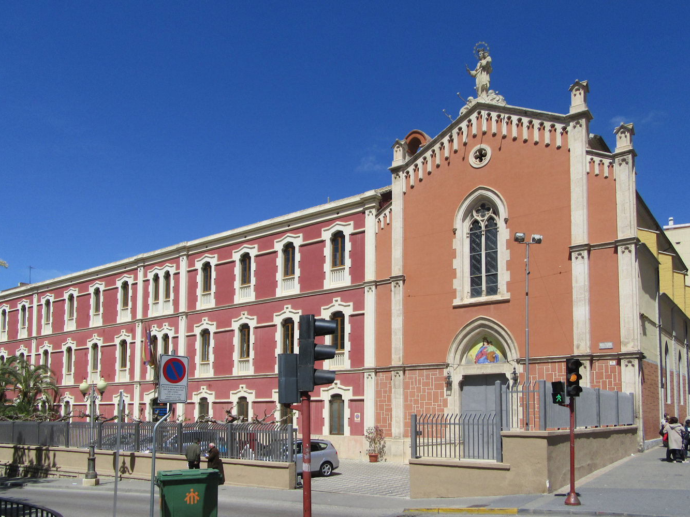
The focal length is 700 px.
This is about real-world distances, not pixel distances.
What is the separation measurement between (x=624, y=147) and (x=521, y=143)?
3841 mm

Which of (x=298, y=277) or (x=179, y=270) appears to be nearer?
(x=298, y=277)

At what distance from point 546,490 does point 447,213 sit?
1429 centimetres

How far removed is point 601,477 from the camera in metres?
17.4

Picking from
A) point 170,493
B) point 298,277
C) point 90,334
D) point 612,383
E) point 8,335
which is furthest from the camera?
point 8,335

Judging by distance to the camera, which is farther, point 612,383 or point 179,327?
point 179,327

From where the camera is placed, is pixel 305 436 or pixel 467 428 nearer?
pixel 305 436

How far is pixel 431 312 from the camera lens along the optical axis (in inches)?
1083

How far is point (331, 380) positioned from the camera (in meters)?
9.82

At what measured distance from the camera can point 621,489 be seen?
15.5 meters

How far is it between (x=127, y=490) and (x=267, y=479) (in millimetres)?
4650

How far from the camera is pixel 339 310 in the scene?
3120 cm

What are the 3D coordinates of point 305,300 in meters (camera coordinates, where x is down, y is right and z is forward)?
(1.99, -1.88, 32.87)

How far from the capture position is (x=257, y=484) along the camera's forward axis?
21.0 metres

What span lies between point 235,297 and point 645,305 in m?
20.4

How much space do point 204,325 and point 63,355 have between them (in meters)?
16.5

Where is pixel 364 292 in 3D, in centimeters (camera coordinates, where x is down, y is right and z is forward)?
(150, 85, 3027)

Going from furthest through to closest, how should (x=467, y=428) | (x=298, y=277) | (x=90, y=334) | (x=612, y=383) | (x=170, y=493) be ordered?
1. (x=90, y=334)
2. (x=298, y=277)
3. (x=612, y=383)
4. (x=467, y=428)
5. (x=170, y=493)

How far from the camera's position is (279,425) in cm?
2137

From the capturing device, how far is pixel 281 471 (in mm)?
20368

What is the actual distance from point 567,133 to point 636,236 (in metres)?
4.69

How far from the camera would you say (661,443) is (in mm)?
24327

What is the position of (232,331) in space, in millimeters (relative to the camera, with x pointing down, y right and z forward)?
(3797, -5863, 36320)
